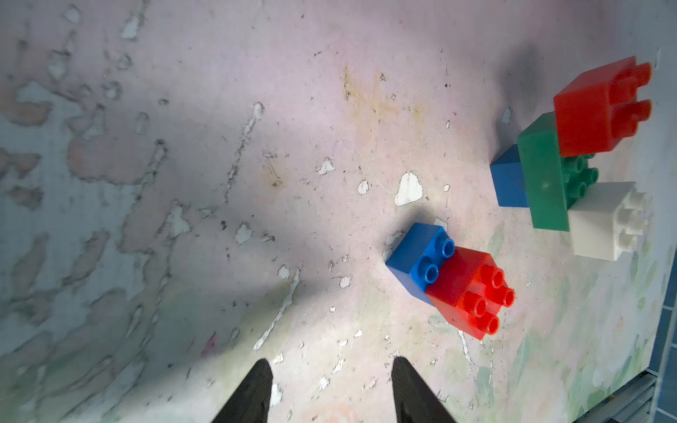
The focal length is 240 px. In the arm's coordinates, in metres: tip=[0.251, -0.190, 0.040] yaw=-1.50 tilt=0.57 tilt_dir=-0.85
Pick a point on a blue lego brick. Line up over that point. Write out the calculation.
Blue lego brick: at (426, 247)
Where the gripper would land: (306, 326)
Offset right in the picture ≈ 0.058 m
Offset up in the picture ≈ 0.036 m
Picture right, in the arm's axes = (cos(yaw), sin(yaw)) = (cos(-1.50), sin(-1.50)) = (0.071, -0.997)
Picture up, in the arm's axes = (-sin(yaw), cos(yaw)) = (0.997, 0.071)
Move = offset right × picture right + offset up × picture up = 0.058 × (0.071, -0.997) + 0.036 × (0.997, 0.071) = (0.040, -0.055) m
Target = tip + move = (0.251, -0.190) + (0.040, -0.055) = (0.291, -0.245) m
Length of the move = √(0.040² + (-0.055)²) = 0.068 m
Lined up before the move (within 0.02 m)? 0.068 ≥ 0.02, so no
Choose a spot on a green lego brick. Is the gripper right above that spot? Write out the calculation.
Green lego brick: at (558, 178)
Where the gripper would land: (306, 326)
Offset right in the picture ≈ 0.135 m
Offset up in the picture ≈ 0.070 m
Picture right, in the arm's axes = (cos(yaw), sin(yaw)) = (cos(-1.50), sin(-1.50)) = (0.071, -0.997)
Picture up, in the arm's axes = (-sin(yaw), cos(yaw)) = (0.997, 0.071)
Move = offset right × picture right + offset up × picture up = 0.135 × (0.071, -0.997) + 0.070 × (0.997, 0.071) = (0.079, -0.130) m
Target = tip + move = (0.251, -0.190) + (0.079, -0.130) = (0.330, -0.320) m
Length of the move = √(0.079² + (-0.130)²) = 0.152 m
Lined up (within 0.02 m)? 0.152 ≥ 0.02, so no
